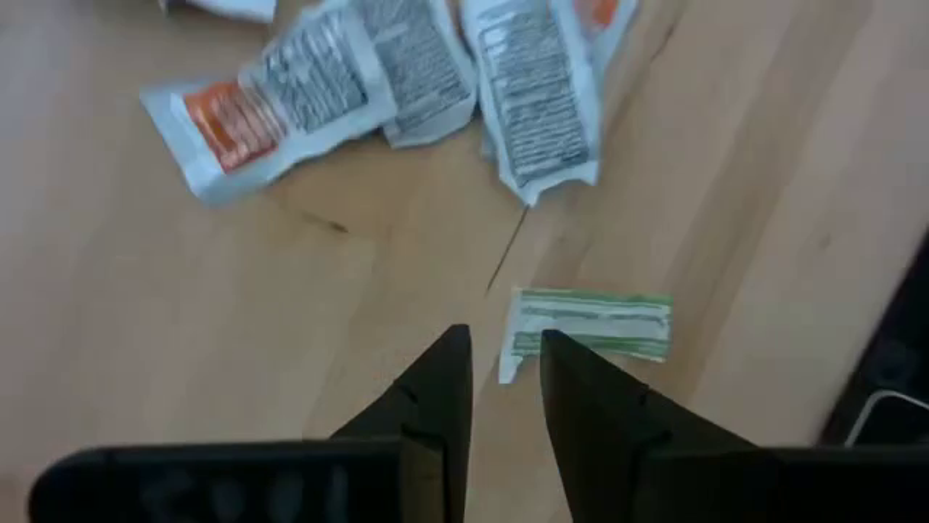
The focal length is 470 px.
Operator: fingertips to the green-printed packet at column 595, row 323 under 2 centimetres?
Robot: No
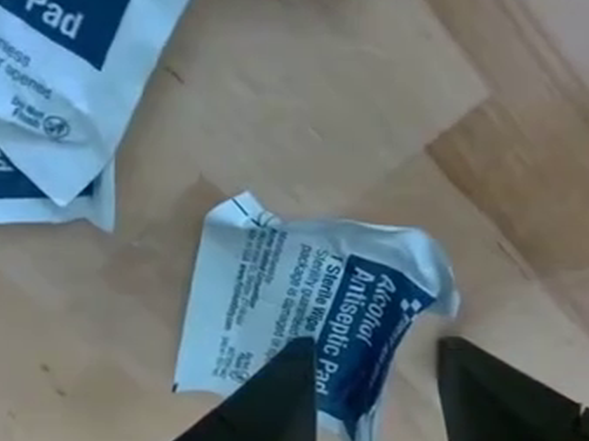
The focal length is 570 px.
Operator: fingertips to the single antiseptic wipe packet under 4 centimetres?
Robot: Yes
